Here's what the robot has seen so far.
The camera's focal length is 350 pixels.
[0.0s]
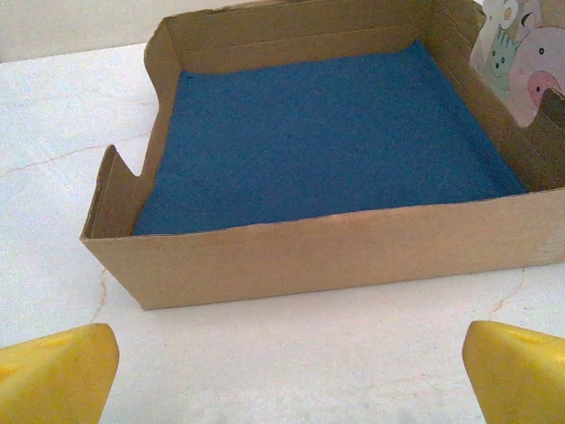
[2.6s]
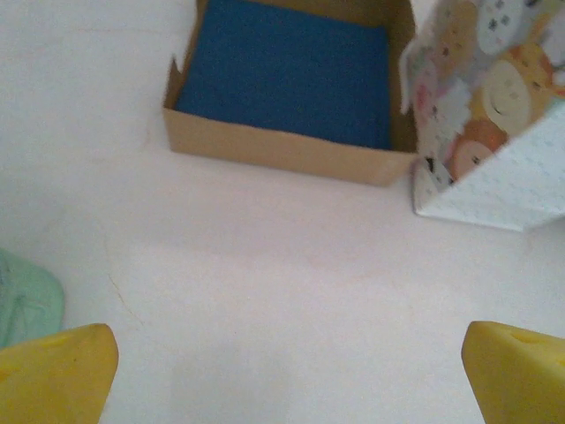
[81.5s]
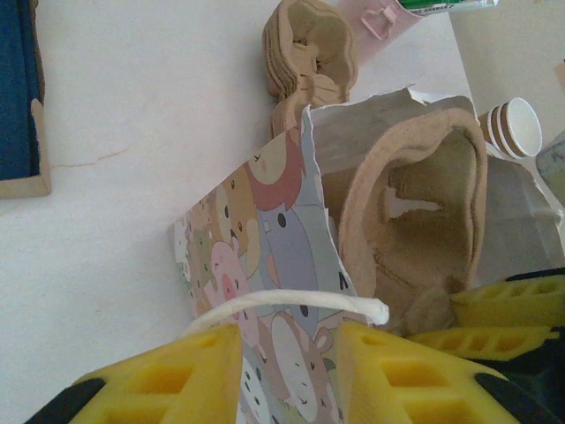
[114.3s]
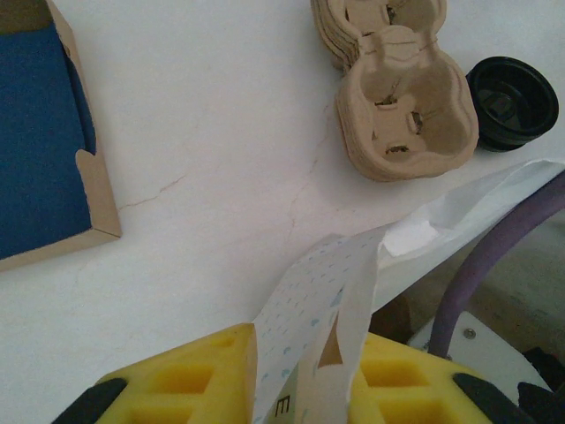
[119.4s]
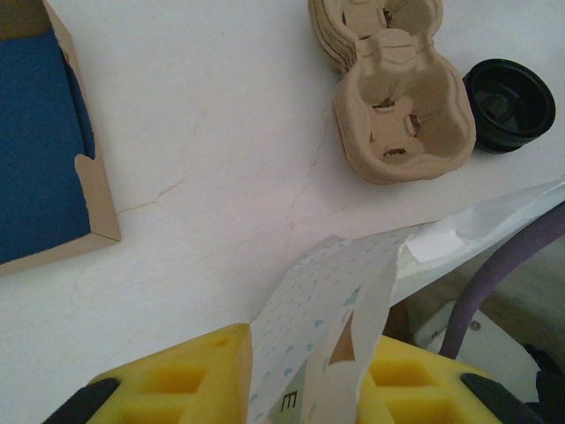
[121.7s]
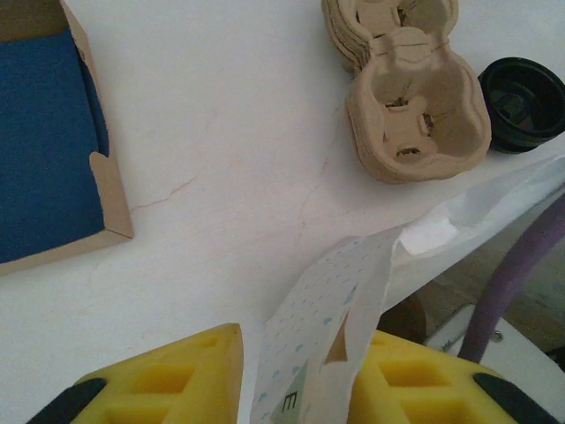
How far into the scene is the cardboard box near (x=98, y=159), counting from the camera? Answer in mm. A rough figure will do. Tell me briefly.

The depth of the cardboard box near (x=98, y=159) is 262 mm.

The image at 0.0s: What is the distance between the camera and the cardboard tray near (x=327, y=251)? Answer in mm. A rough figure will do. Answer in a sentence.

The cardboard tray near (x=327, y=251) has a depth from the camera of 135 mm.

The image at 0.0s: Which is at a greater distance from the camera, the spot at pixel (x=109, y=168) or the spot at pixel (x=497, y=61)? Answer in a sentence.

Of the spot at pixel (x=109, y=168) and the spot at pixel (x=497, y=61), the camera is farther from the spot at pixel (x=497, y=61).

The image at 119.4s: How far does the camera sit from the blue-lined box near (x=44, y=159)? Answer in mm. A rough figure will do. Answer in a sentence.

The estimated depth of the blue-lined box near (x=44, y=159) from the camera is 295 mm.

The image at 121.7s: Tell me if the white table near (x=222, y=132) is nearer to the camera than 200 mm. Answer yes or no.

No.

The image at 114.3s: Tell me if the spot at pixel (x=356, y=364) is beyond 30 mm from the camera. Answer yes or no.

Yes.

